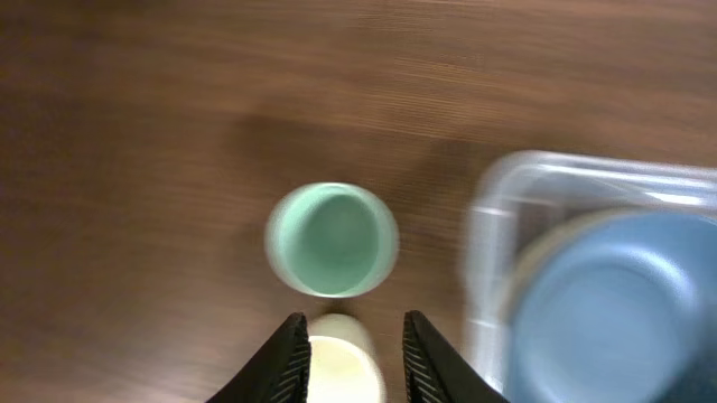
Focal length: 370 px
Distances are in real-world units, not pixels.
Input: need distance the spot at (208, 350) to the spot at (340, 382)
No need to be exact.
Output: 5 inches
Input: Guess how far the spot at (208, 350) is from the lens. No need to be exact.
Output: 13 inches
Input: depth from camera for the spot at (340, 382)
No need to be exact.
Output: 12 inches
